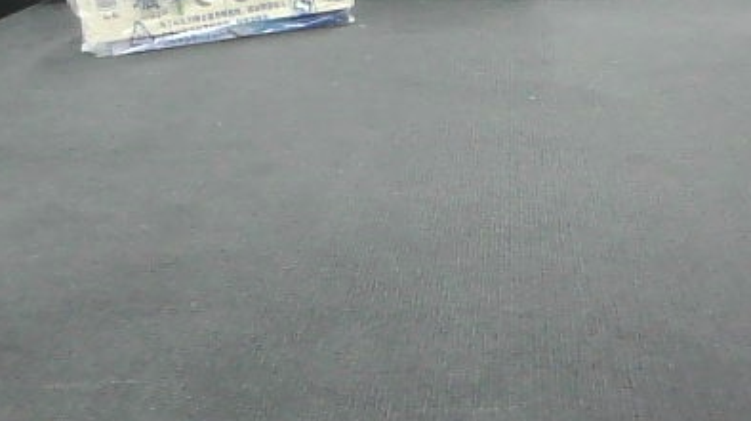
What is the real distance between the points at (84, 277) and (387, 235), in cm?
13.7
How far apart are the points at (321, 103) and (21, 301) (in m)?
0.297
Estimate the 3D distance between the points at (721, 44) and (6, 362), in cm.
60.3
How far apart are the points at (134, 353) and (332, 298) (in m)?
0.081
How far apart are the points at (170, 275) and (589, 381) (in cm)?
19.8
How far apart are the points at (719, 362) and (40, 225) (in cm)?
34.2
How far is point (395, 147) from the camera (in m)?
0.581
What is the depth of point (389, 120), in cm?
62.5
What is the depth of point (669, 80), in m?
0.705
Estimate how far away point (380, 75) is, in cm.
73.1
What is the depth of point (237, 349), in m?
0.359
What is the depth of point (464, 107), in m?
0.658
